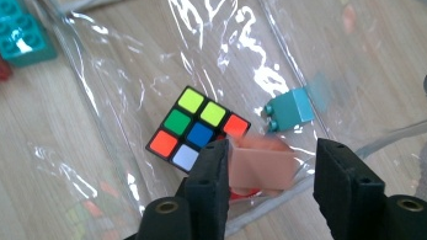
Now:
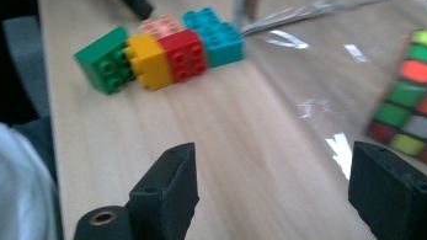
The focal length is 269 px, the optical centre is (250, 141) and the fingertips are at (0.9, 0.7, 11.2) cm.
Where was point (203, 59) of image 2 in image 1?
[3, 68]
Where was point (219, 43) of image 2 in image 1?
[17, 50]
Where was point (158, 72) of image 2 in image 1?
out of view
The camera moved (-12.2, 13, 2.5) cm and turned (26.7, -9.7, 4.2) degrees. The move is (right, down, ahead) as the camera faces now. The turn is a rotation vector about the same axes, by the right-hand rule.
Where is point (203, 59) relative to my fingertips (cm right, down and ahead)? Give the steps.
In image 1: (3, 68)
Lens distortion: small
Corrected for the turn = (3, 68) rotated by (-26.7, 9.7, -4.2) degrees = (77, 212)
Shift in y = 212 − 59 = 153 px
Pixels from centre = 212 − 141 = 71 px
Depth = (focal length × move down − pixels from centre × move ahead) / shift = (269 × 13 − 71 × 2.5) / 153 = (3497 − 177.5) / 153 = 3319.5 / 153 = 21.7 cm
Right of the camera = (x − centre x) × depth / focal length = (203 − 250) × 21.7 / 269 = -3.8 cm
Down from the camera = (y − centre y) × depth / focal length = (59 − 141) × 21.7 / 269 = -6.6 cm
From the fingertips = (right, down, depth) − fingertips = (-3.8, -6.6, 21.7) − (0.9, 0.7, 11.2) = (-4.7, -7.3, 10.5) cm
Would closing now pinch that exact spot? no
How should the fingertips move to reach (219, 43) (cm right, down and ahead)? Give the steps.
In image 1: (17, 50)
Lens distortion: small
Corrected for the turn = (17, 50) rotated by (-26.7, 9.7, -4.2) degrees = (91, 195)
Shift in y = 195 − 43 = 152 px
Pixels from centre = 195 − 141 = 54 px
Depth = (focal length × move down − pixels from centre × move ahead) / shift = (269 × 13 − 54 × 2.5) / 152 = (3497 − 135) / 152 = 3362 / 152 = 22.1 cm
Right of the camera = (x − centre x) × depth / focal length = (219 − 250) × 22.1 / 269 = -2.5 cm
Down from the camera = (y − centre y) × depth / focal length = (43 − 141) × 22.1 / 269 = -8.1 cm
From the fingertips = (right, down, depth) − fingertips = (-2.5, -8.1, 22.1) − (0.9, 0.7, 11.2) = (-3.4, -8.8, 10.9) cm
Would closing now pinch that exact spot? no
